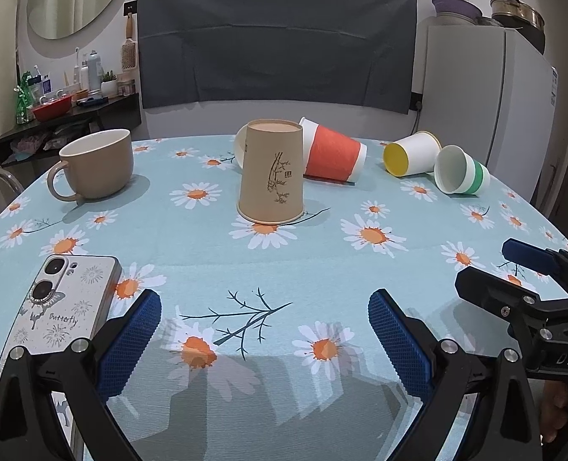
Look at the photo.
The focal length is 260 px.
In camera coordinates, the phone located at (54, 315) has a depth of 11.3 cm.
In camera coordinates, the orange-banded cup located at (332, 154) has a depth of 29.9 cm.
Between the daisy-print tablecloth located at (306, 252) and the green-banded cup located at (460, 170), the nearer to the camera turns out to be the daisy-print tablecloth.
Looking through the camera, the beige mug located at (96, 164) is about 22.3 cm away.
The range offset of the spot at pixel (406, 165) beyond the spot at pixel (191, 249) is 14.0 cm.
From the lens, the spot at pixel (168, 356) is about 12.6 cm away.
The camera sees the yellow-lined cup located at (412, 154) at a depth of 33.9 cm.
